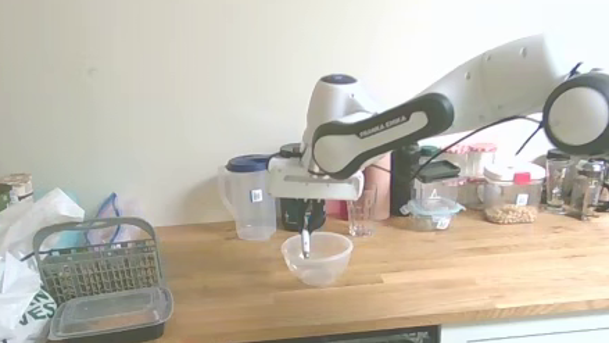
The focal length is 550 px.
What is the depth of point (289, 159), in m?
1.087
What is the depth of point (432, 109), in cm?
82.0
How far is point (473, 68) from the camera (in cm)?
80.6
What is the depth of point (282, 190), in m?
1.116
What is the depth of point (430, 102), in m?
0.819
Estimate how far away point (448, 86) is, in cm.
82.0
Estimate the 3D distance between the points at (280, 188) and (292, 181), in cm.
2.7
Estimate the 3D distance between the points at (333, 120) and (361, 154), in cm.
13.9
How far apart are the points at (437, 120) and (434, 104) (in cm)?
2.3
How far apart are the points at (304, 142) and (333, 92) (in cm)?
12.3
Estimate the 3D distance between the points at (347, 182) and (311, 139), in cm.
13.6
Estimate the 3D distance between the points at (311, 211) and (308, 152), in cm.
15.9
